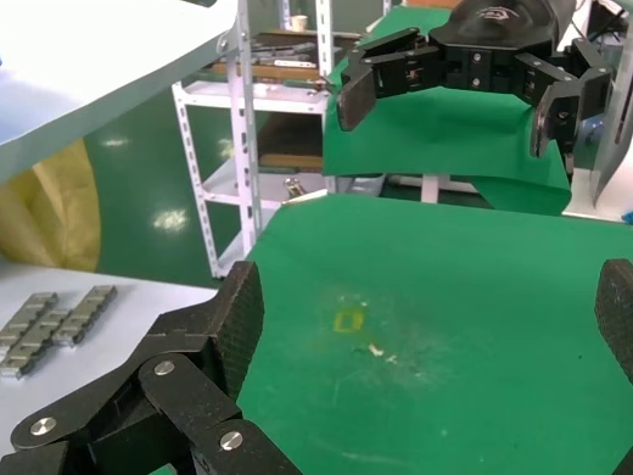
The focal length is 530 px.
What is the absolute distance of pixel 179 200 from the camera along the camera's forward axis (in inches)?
89.59

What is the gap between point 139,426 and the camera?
0.104 m

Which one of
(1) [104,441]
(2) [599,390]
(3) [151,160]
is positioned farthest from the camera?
(3) [151,160]

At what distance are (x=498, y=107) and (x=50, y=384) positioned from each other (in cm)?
106.8

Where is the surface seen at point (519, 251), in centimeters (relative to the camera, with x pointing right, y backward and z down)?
(27.6, -69.2, 1.9)

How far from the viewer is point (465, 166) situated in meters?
1.349

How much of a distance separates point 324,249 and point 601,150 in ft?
5.164

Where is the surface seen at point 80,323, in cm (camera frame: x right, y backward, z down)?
(-29.7, -72.3, 11.0)

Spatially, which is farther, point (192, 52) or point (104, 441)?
point (192, 52)

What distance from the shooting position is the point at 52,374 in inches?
26.38

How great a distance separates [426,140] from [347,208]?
629 mm

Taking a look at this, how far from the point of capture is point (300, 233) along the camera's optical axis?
735 millimetres

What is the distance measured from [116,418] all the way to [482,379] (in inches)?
18.55

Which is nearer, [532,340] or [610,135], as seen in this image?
[532,340]

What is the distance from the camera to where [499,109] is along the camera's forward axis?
4.085ft

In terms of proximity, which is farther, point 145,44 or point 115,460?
point 145,44

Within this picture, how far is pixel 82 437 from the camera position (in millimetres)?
100

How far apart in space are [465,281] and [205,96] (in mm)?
1128

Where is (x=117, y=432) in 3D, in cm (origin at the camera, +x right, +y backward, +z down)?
(-3.6, -10.3, 3.6)

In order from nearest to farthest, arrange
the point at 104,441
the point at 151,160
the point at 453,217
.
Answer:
1. the point at 104,441
2. the point at 453,217
3. the point at 151,160

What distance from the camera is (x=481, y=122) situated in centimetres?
127.4

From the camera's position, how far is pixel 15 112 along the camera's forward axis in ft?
1.292

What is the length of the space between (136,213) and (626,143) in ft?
5.964
